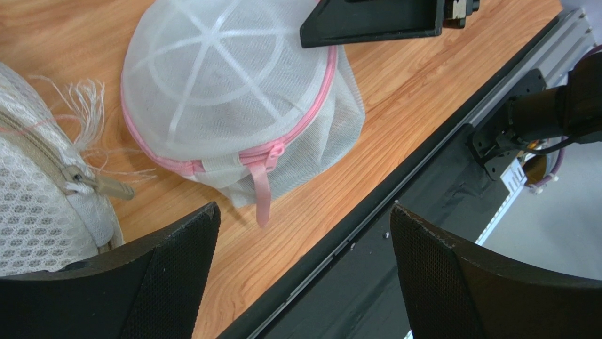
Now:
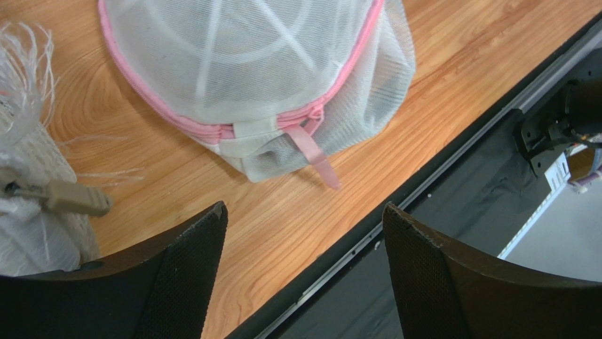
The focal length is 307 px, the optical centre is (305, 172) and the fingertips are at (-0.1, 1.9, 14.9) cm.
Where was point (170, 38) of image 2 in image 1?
[159, 87]
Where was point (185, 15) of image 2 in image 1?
[173, 70]
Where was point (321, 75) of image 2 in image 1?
[281, 117]
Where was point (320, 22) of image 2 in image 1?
[281, 74]
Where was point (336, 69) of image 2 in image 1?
[296, 113]
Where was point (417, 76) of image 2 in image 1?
[374, 101]
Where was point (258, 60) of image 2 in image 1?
[225, 103]
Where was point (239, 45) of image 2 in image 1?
[210, 91]
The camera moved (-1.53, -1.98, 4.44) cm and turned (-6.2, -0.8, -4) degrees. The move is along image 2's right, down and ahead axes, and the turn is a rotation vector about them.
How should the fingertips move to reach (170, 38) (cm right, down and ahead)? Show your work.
In image 1: (159, 87)
Lens distortion: small
Corrected for the turn = (159, 87) rotated by (6.2, 0.8, 4) degrees = (166, 40)
Shift in x = 166 - 170 = -4 px, too small to triangulate
Depth ~ 15.5 cm
Right of the camera = (x - centre x) * depth / focal length = (170 - 305) * 15.5 / 307 = -6.8 cm
Down from the camera = (y - centre y) * depth / focal length = (38 - 172) * 15.5 / 307 = -6.8 cm
From the fingertips = (right, down, depth) - fingertips = (-6.8, -6.8, 15.5) - (-0.1, 1.9, 14.9) = (-6.7, -8.7, 0.6) cm
Between the fingers? no
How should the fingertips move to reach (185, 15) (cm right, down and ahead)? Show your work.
In image 1: (173, 70)
Lens distortion: small
Corrected for the turn = (173, 70) rotated by (6.2, 0.8, 4) degrees = (181, 23)
Shift in y = 23 - 15 = 8 px, too small to triangulate
Depth ~ 15.0 cm
Right of the camera = (x - centre x) * depth / focal length = (185 - 305) * 15.0 / 307 = -5.9 cm
Down from the camera = (y - centre y) * depth / focal length = (15 - 172) * 15.0 / 307 = -7.7 cm
From the fingertips = (right, down, depth) - fingertips = (-5.9, -7.7, 15.0) - (-0.1, 1.9, 14.9) = (-5.8, -9.6, 0.1) cm
Between the fingers? no
